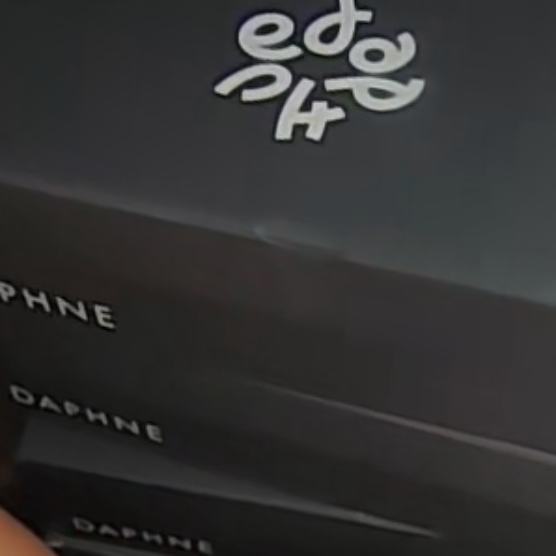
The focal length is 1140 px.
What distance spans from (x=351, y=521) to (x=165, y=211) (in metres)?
0.205

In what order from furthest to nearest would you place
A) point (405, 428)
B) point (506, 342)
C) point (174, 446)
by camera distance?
1. point (174, 446)
2. point (405, 428)
3. point (506, 342)

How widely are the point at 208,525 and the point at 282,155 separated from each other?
8.77 inches

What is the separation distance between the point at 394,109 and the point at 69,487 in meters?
0.257

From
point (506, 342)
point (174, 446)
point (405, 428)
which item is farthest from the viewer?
point (174, 446)

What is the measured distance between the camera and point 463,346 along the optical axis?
0.370 m

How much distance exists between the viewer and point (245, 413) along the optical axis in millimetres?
457

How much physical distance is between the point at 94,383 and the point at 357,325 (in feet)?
0.495

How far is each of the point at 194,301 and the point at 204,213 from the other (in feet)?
0.147

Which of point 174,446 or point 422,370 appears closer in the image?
point 422,370

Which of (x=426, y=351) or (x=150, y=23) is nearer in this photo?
(x=426, y=351)

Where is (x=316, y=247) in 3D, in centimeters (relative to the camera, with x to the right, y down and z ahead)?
(1.2, -0.9, 35.3)

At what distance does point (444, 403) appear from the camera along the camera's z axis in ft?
1.323

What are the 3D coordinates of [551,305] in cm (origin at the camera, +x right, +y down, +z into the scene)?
(8.3, 0.8, 33.9)

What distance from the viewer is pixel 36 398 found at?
51.7 centimetres

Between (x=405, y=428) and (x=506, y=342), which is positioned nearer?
(x=506, y=342)

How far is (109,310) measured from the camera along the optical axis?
1.393 ft

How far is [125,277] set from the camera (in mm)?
397

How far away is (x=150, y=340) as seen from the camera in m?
0.432

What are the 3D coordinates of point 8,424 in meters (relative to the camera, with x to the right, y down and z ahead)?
(-0.121, 0.066, 0.527)

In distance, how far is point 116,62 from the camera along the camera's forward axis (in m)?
0.435

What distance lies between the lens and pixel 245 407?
1.484 ft

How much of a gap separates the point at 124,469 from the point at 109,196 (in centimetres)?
19.5
